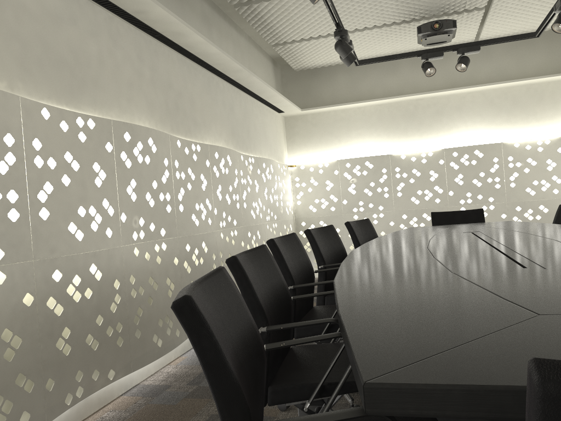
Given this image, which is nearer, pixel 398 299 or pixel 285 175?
pixel 398 299

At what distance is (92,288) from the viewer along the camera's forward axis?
7.32 ft

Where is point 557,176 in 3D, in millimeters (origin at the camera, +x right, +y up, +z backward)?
(2926, 361, -5122)

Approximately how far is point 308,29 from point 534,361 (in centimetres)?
446

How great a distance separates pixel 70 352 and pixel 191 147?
170cm

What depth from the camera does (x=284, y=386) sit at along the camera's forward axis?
140 centimetres

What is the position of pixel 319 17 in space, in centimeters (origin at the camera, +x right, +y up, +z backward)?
(33, 166, -419)

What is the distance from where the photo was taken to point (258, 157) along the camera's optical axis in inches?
188

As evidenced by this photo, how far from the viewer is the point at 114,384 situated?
2.44 m

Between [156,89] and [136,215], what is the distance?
35.2 inches

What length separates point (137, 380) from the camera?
104 inches

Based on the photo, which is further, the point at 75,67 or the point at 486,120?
the point at 486,120

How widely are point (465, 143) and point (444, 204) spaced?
738mm

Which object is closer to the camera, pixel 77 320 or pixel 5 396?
pixel 5 396

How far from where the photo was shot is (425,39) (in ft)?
13.9

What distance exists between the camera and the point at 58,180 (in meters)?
2.09

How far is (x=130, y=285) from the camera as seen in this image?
2.54m

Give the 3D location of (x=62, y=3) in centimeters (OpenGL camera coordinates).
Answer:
(-103, 97, -229)

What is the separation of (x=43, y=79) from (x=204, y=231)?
5.07ft

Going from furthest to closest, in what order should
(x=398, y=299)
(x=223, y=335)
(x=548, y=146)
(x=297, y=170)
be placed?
(x=297, y=170)
(x=548, y=146)
(x=398, y=299)
(x=223, y=335)

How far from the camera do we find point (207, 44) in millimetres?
3252

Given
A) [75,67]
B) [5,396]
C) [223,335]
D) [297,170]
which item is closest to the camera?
[223,335]

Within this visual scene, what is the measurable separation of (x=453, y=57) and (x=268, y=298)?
4831 mm
